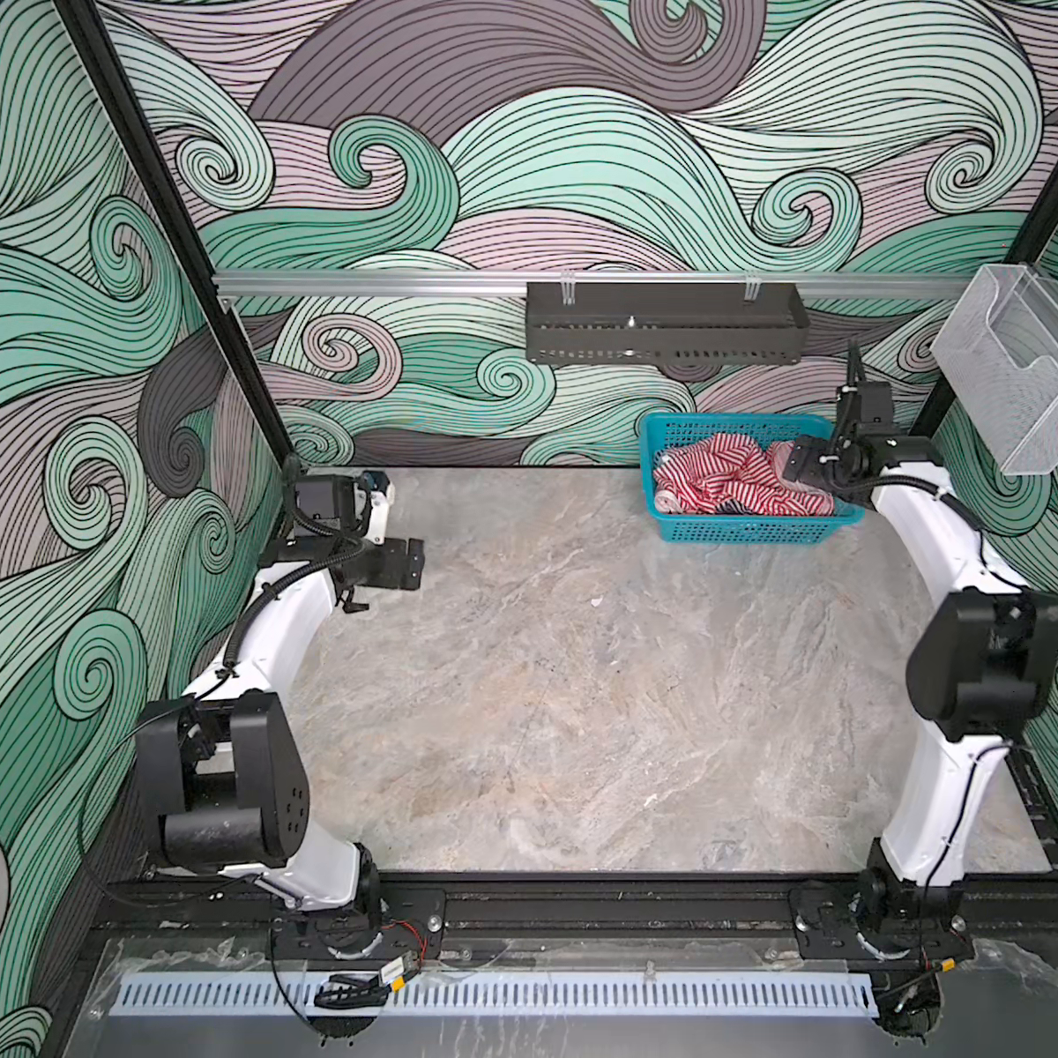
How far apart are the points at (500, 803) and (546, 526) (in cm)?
47.9
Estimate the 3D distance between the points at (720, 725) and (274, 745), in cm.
64.4
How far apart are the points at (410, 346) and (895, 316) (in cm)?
79.2
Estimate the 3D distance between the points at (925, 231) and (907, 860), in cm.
83.1
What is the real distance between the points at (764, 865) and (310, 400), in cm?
102.8
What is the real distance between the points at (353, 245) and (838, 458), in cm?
74.4
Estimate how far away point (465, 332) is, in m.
1.052
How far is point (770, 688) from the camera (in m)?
0.946
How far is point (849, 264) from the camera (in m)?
0.961
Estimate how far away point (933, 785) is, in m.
0.596
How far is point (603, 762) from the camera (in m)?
0.876
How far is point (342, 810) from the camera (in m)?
0.834
